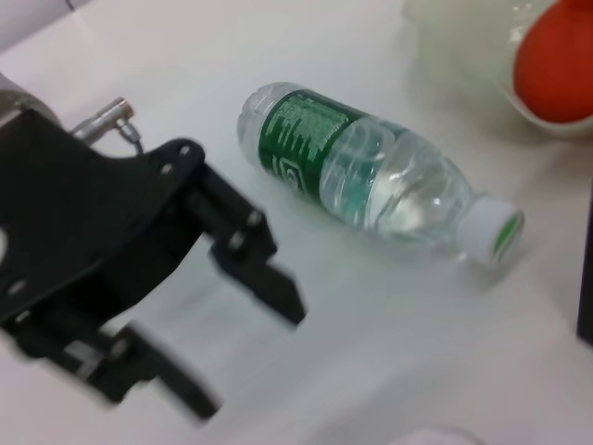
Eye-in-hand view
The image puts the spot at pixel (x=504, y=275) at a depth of 11.2 inches.
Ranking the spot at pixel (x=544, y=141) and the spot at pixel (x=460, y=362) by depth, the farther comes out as the spot at pixel (x=544, y=141).
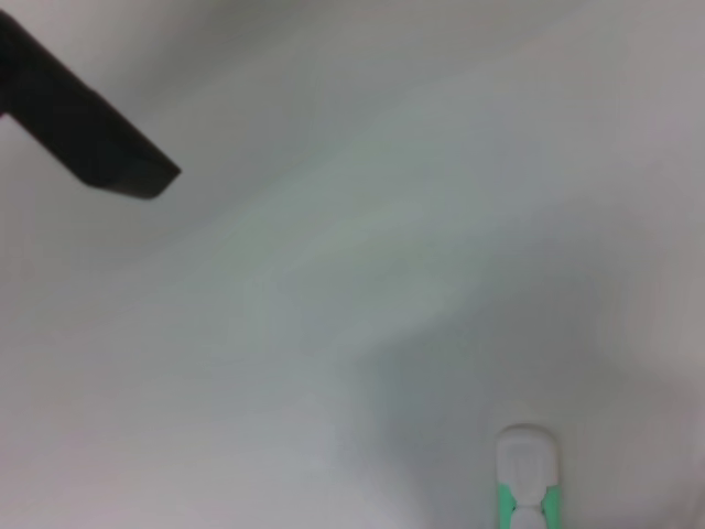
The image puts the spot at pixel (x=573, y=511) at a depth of 7.0 inches.
